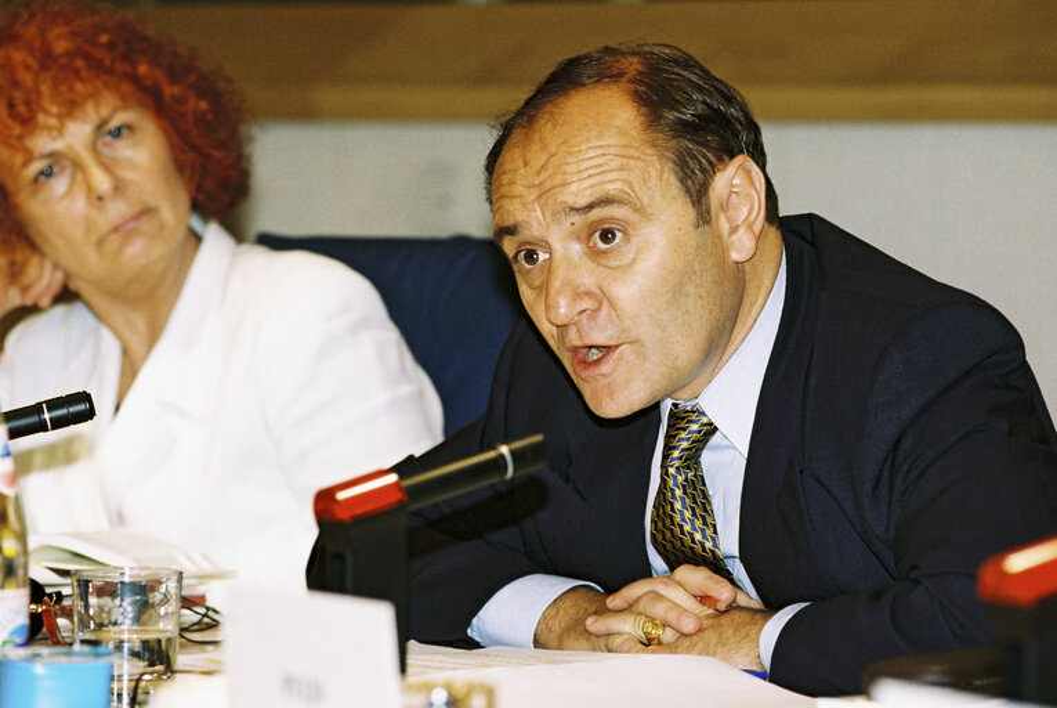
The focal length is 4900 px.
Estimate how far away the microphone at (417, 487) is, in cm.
276.4
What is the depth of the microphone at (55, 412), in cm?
293.9
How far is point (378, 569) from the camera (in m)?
2.754
